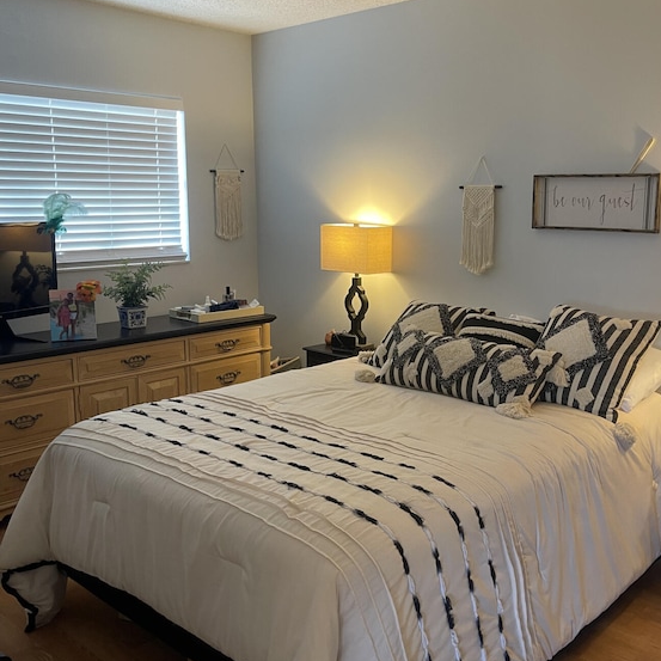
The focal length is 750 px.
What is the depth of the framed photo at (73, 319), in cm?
367.8
